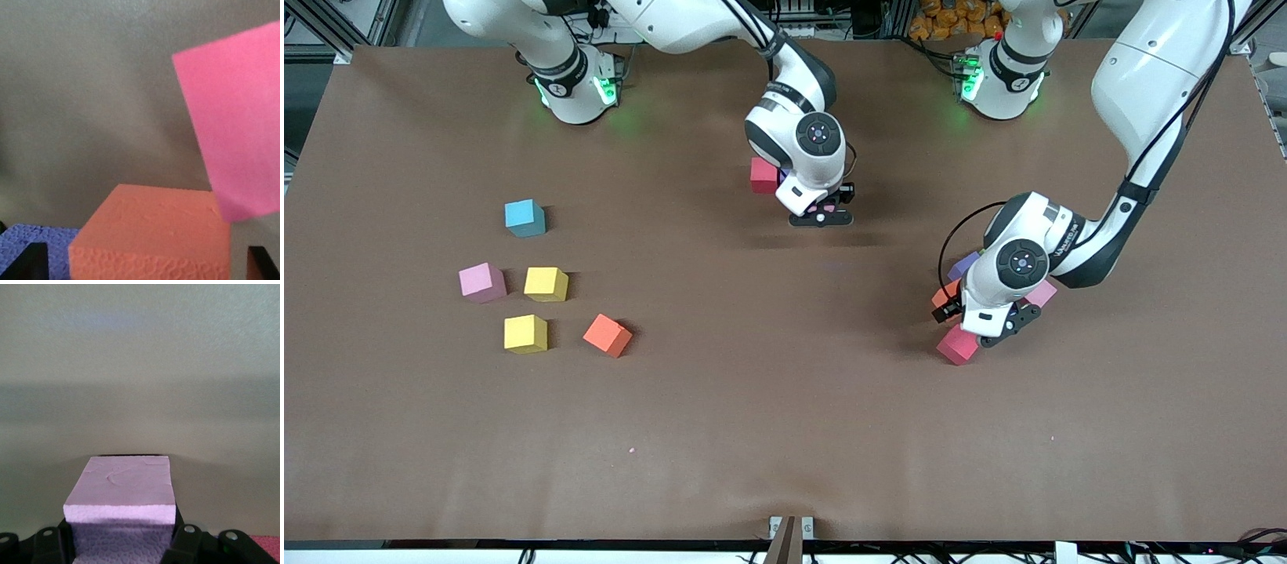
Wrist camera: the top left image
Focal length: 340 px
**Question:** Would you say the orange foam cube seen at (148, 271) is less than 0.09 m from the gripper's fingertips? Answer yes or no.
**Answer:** Yes

